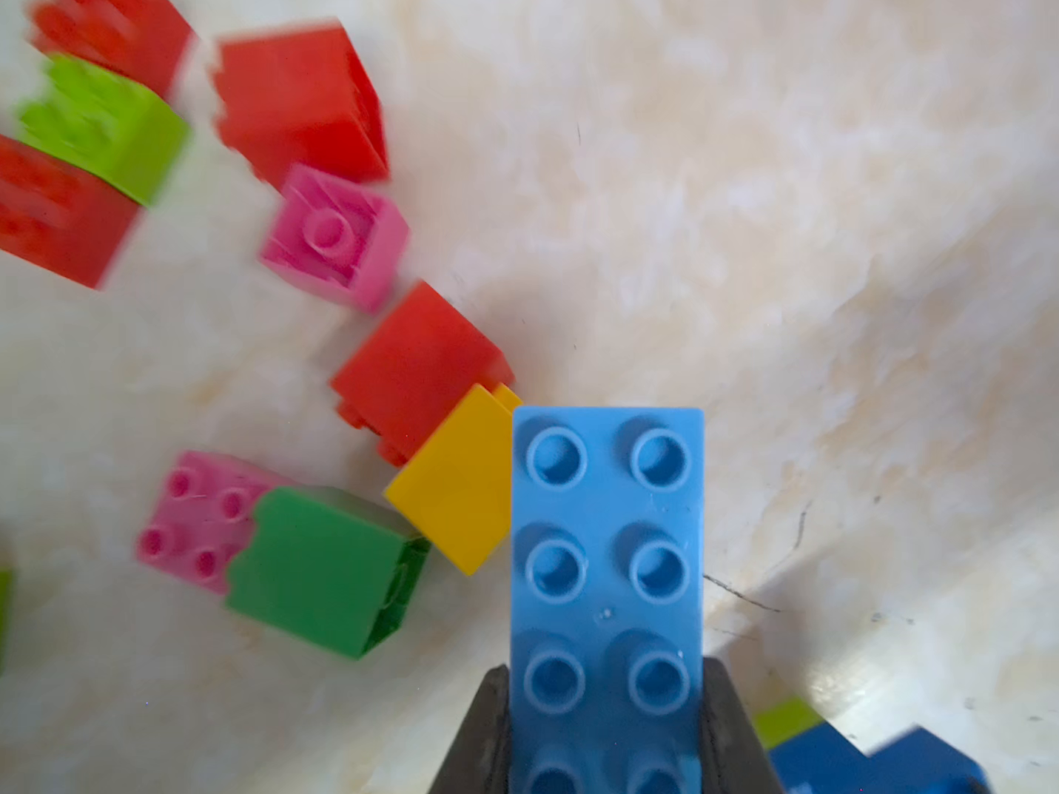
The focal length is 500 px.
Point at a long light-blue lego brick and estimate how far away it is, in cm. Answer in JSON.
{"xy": [608, 468], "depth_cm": 8.1}
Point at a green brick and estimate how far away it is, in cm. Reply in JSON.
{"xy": [100, 123], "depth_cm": 15.8}
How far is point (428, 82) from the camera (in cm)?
18.6
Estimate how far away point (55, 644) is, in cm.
15.5
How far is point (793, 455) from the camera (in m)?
0.173
